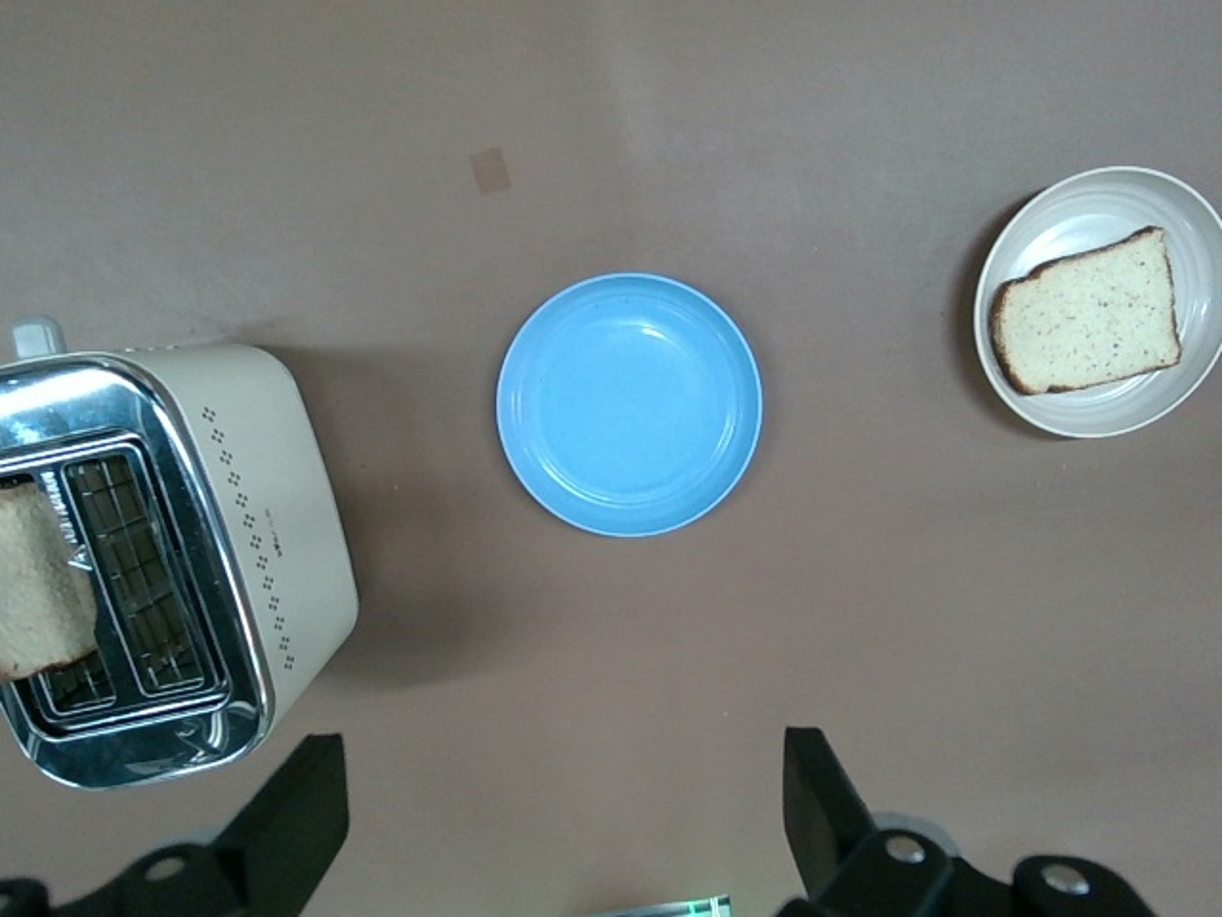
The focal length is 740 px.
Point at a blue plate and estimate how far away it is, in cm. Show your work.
Position in the image: (631, 404)
Opposite edges: (535, 499), (723, 311)
Size in pixels = √((723 − 535)² + (499 − 311)²) = 266 px
Real size ≈ 19.9 cm
Depth = focal length × real size / size in pixels = 740 × 19.9 / 266 = 55.4 cm
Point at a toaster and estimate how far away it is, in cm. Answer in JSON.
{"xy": [249, 537], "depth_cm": 43.3}
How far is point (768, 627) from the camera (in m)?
0.62
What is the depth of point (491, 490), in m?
0.59
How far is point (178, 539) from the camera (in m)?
0.40
